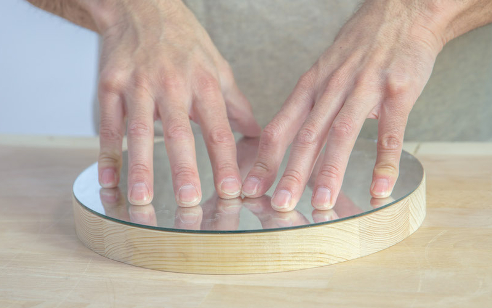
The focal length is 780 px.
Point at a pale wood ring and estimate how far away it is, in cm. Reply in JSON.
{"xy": [252, 243], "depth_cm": 57.3}
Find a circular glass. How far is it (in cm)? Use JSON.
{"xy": [240, 207], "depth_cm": 62.4}
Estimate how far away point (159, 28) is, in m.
0.79
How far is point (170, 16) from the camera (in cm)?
80.4
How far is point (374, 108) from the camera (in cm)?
68.8
